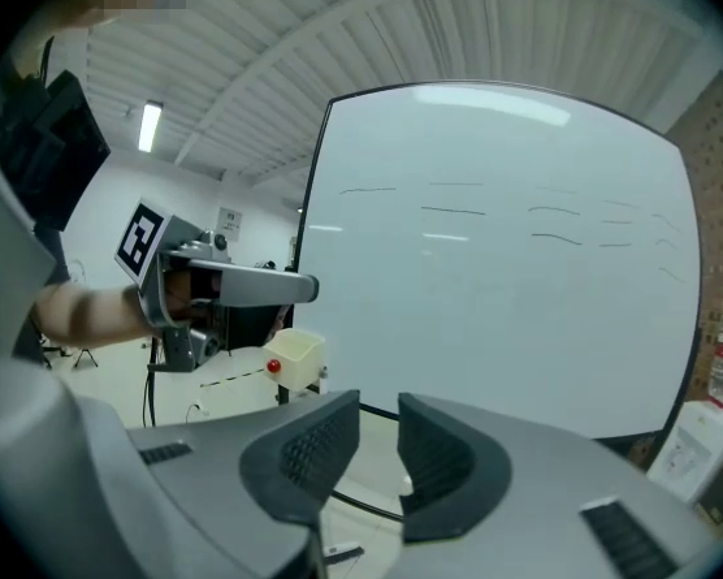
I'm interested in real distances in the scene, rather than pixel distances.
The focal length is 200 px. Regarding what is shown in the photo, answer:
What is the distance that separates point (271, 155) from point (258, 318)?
3.714 m

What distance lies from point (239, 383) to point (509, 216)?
235.1 centimetres

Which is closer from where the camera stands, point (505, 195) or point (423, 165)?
point (505, 195)

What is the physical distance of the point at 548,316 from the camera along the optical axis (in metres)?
0.276

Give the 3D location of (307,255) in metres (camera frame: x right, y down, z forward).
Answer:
(-0.142, -0.088, 0.504)

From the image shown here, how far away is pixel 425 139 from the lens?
1.227 ft

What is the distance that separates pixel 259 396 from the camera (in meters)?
1.591

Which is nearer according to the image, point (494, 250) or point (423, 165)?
point (494, 250)

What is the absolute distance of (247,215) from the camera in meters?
3.667

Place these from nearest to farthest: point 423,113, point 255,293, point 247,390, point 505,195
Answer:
point 255,293
point 505,195
point 423,113
point 247,390

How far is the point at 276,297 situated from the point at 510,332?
391 millimetres

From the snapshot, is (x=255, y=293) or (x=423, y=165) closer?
(x=255, y=293)

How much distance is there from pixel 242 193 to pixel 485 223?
454.9cm

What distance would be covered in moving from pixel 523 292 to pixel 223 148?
4.071 meters

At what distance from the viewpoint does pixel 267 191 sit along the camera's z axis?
3.866 meters

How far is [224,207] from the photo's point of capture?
329.9 centimetres

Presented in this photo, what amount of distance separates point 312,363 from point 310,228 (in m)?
0.343

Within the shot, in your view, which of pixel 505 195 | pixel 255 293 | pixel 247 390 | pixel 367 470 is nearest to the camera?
pixel 255 293

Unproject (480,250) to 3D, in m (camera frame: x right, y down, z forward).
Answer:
(0.228, -0.076, 0.333)

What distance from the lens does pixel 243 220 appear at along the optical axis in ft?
11.932

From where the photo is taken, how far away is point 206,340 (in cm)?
15.5

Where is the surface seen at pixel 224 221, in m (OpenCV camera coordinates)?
(-2.707, -1.316, 3.357)

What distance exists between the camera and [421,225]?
0.380m
